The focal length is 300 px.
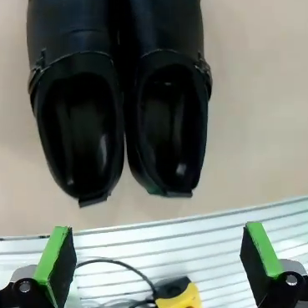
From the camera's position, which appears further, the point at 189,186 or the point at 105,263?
the point at 105,263

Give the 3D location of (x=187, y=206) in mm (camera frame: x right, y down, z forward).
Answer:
(41, 64, 364)

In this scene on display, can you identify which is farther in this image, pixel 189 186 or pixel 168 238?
pixel 168 238

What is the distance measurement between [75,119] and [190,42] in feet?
0.378

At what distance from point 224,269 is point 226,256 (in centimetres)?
3.2

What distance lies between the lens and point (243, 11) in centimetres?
31.7

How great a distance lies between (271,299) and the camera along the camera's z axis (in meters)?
0.085

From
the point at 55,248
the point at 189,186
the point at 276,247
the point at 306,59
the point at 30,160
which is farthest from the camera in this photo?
the point at 276,247

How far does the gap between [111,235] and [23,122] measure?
28.5 cm

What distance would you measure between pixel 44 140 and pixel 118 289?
41.9cm

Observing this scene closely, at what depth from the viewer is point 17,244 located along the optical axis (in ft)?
1.579

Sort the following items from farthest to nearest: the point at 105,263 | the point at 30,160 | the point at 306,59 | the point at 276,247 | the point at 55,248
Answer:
the point at 276,247, the point at 105,263, the point at 306,59, the point at 30,160, the point at 55,248

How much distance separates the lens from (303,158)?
38.6 centimetres

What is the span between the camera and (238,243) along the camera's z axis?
579 millimetres

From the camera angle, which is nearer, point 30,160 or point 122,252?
point 30,160

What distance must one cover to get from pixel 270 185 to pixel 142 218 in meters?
0.177

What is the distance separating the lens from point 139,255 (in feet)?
1.759

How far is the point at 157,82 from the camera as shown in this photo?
0.228 meters

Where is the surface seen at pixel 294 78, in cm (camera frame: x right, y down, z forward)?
(18.0, -9.6, 35.2)

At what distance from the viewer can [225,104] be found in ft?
1.120

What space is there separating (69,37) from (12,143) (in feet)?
0.487

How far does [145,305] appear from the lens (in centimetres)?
55.5

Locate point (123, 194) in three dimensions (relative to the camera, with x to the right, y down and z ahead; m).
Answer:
(-0.034, 0.046, 0.344)
